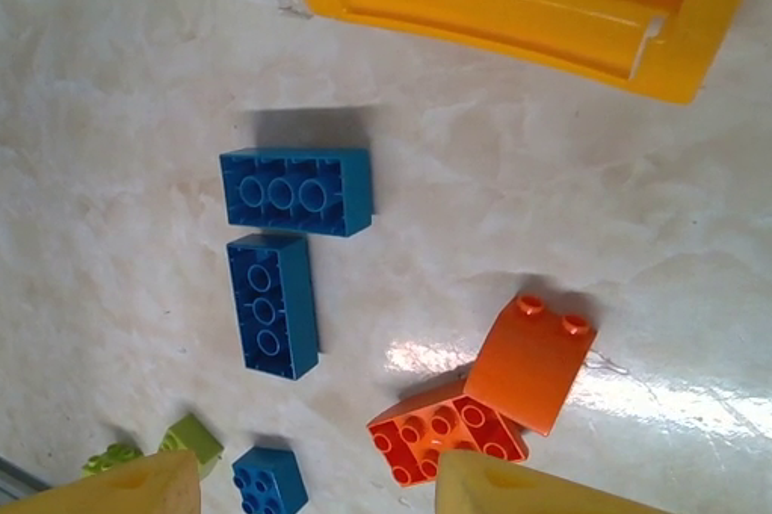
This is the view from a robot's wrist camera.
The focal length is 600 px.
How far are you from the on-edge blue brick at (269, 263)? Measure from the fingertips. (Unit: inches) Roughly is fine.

7 inches.

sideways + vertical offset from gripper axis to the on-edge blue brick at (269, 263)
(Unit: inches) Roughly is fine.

Left 1 inch, down 2 inches.

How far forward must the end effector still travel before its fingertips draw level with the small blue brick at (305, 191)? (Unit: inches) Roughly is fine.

6 inches.

